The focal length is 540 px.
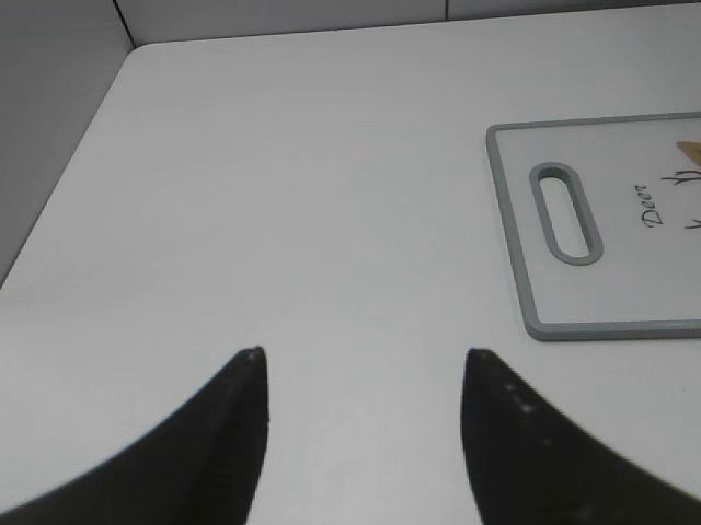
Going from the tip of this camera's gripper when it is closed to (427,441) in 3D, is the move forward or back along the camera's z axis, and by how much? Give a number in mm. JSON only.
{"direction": "forward", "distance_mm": 218}

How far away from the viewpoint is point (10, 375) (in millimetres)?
399

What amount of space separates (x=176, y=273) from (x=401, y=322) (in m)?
0.191

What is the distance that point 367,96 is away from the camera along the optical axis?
57.6cm

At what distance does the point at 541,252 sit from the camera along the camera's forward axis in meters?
0.417

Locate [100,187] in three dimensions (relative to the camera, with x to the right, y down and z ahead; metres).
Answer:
(-0.245, -0.056, 0.524)

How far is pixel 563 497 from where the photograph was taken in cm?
6.6

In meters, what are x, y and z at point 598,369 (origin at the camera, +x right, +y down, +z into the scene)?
(0.162, 0.082, 0.358)

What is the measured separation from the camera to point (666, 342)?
36.6 centimetres

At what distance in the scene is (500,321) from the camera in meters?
0.388

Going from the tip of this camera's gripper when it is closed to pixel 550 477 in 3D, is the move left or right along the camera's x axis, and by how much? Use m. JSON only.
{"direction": "right", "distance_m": 0.024}

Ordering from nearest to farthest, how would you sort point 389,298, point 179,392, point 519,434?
1. point 519,434
2. point 179,392
3. point 389,298

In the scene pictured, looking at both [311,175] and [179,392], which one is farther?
[311,175]

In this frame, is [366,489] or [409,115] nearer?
[366,489]

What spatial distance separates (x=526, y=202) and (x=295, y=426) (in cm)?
25.8

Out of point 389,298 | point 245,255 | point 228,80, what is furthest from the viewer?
point 228,80

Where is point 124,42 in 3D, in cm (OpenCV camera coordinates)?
(-28.4, -25.2, 67.1)

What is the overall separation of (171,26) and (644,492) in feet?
2.396

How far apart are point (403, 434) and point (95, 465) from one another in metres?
0.199

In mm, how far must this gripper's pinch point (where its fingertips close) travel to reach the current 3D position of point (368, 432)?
242

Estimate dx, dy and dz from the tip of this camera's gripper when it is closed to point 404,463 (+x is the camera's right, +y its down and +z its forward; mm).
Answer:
(29, 101, 211)

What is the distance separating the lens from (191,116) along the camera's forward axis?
58.5 cm

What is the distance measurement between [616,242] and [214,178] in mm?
356

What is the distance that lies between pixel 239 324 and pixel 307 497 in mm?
137

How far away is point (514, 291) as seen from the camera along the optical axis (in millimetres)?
403

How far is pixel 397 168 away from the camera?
0.500m

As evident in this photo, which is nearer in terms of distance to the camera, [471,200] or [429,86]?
[471,200]
